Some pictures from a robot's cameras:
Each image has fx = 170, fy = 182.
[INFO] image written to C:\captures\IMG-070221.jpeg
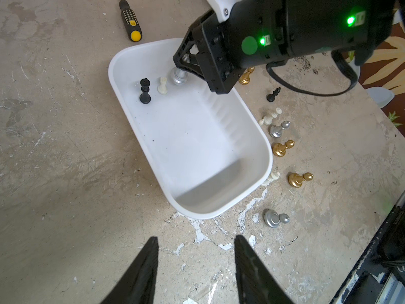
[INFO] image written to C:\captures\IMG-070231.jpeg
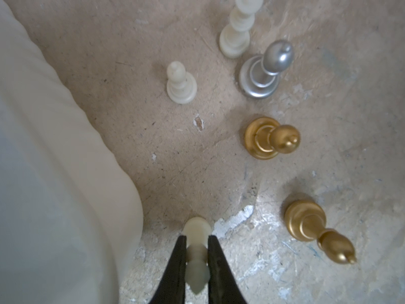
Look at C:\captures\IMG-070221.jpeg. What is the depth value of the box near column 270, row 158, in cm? Depth: 24.0 centimeters.
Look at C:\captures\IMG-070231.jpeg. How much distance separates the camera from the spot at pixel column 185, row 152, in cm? Its depth is about 11.7 centimeters.
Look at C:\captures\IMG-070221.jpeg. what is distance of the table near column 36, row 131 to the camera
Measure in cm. It's 22.7 centimeters away.
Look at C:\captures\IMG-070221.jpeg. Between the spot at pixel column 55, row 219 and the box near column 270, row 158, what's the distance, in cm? They're about 28.5 centimeters apart.
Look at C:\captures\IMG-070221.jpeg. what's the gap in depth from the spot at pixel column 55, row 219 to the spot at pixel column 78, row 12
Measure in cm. Something like 11.0 centimeters.
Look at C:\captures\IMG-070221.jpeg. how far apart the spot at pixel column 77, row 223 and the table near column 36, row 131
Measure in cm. My estimate is 13.2 centimeters.
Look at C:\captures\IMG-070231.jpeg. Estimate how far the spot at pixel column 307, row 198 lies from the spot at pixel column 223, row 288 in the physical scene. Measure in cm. I get 8.9 centimeters.
